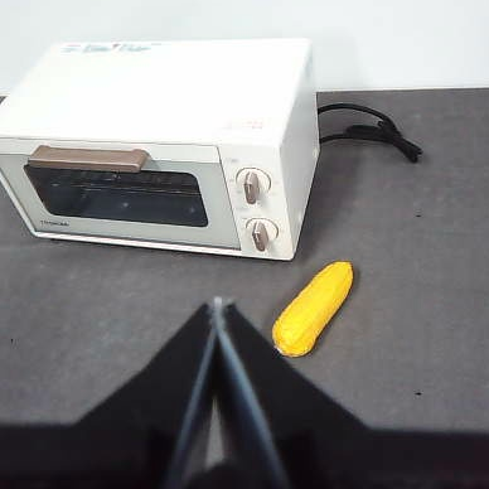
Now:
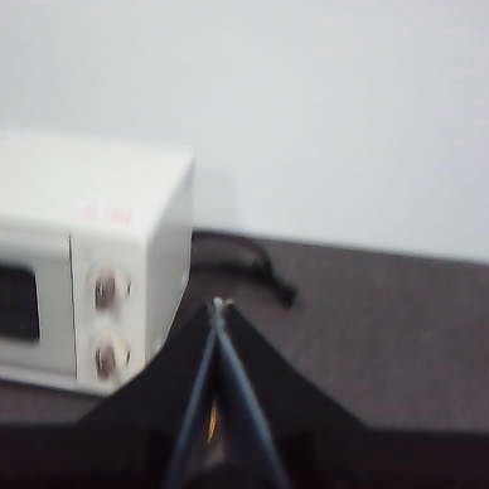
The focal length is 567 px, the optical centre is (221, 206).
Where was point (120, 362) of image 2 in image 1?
[272, 236]
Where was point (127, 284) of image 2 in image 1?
[268, 179]
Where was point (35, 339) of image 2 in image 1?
[205, 224]
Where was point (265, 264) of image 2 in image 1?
[388, 127]
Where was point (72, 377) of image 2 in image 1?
[237, 249]
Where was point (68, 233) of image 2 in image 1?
[216, 147]
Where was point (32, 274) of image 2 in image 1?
[194, 176]
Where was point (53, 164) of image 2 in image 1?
[191, 79]
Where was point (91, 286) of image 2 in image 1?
[240, 183]
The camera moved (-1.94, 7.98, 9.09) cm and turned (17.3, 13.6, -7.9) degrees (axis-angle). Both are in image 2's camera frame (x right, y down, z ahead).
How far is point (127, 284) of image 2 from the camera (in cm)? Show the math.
Match in image 1: (268, 179)
Lens distortion: small
Without the rotation = (268, 179) rotated by (-17.3, -13.6, 7.9) degrees = (122, 352)
Shift in y = 352 - 284 = 68 px
Pixels from centre = 352 - 206 = 146 px
Depth = (focal length × move down - pixels from centre × move ahead) / shift = (567 × 7.98 - 146 × 9.09) / 68 = (4524.66 - 1327.14) / 68 = 3197.52 / 68 = 47.0 cm
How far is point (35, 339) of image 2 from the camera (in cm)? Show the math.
Match in image 1: (205, 224)
Lens distortion: small
Without the rotation = (205, 224) rotated by (-17.3, -13.6, 7.9) degrees = (46, 394)
Shift in y = 394 - 339 = 55 px
Pixels from centre = 394 - 206 = 188 px
Depth = (focal length × move down - pixels from centre × move ahead) / shift = (567 × 7.98 - 188 × 9.09) / 55 = (4524.66 - 1708.92) / 55 = 2815.74 / 55 = 51.2 cm
